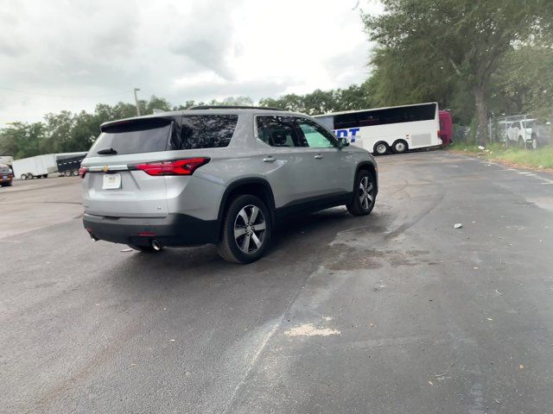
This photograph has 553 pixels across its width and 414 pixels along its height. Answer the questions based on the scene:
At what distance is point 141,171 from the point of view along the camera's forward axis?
14.4 feet

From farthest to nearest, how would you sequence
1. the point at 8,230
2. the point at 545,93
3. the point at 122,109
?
the point at 122,109
the point at 545,93
the point at 8,230

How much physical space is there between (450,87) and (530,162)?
21.4 m

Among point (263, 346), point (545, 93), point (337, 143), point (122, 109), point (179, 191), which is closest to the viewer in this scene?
point (263, 346)

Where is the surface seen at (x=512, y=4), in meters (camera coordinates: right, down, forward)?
(7.49, -6.43, 13.04)

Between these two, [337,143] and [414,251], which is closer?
[414,251]

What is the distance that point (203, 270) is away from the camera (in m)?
5.05

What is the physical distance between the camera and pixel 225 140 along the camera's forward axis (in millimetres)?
4930

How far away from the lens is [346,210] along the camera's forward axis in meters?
8.34

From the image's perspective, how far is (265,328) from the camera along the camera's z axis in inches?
134

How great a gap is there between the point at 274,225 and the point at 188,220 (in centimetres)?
144

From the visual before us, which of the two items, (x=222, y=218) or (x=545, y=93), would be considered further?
(x=545, y=93)

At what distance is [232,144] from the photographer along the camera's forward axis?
16.3 feet

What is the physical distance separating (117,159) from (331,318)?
2916mm

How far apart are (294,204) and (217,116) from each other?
1.66 meters

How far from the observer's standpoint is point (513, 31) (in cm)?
1927

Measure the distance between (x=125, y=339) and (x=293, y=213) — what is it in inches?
118

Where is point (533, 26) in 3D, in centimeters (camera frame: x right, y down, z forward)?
(1095, -771, 1752)

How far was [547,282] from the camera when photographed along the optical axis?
154 inches

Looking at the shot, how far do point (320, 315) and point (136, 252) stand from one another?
3.68 meters

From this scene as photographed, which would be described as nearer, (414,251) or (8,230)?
(414,251)

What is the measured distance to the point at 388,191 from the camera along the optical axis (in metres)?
10.6

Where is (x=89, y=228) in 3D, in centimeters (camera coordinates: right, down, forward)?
(-228, 26, 502)
